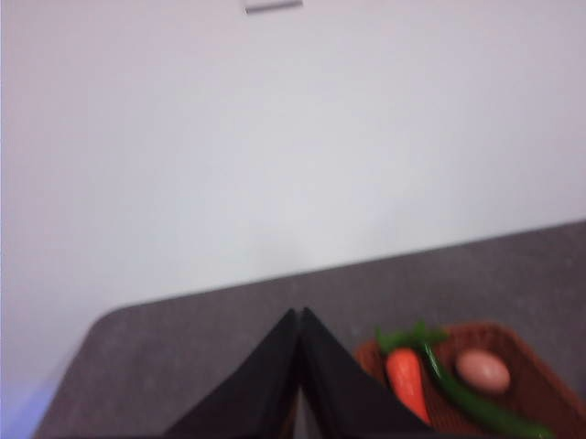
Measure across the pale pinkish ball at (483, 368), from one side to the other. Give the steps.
Real size ≈ 4.5 cm
Edges: (473, 387), (492, 354)
Apparent size = √((492 - 473)² + (387 - 354)²) = 38 px
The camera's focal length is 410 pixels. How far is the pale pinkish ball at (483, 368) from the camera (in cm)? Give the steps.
Distance = focal length × real size / apparent size = 410 × 4.5 / 38 = 48.6 cm
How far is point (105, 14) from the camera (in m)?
0.614
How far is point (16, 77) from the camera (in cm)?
62.6
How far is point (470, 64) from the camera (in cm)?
71.0
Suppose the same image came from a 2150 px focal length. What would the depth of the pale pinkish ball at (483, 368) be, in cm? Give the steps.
Distance = focal length × real size / apparent size = 2150 × 4.5 / 38 = 254.6 cm
